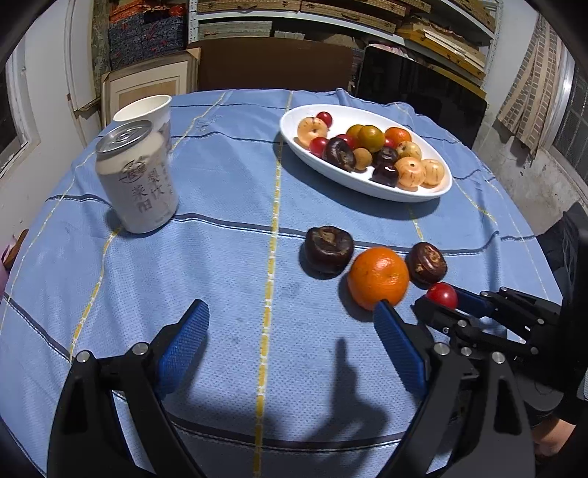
Which of the two, the paper cup or the white plate, is further from the camera? Format: JSON
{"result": "white plate"}

Camera-to-dark fruit at 327,244 range in cm? Round it. Format: JSON
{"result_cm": 17}

Is the dark fruit at 327,244 more than 8 centimetres in width? Format: JSON
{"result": false}

Checking: how far is the paper cup at 154,108 from the dark fruit at 327,244 in cm? Round it. Format: JSON
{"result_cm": 24}

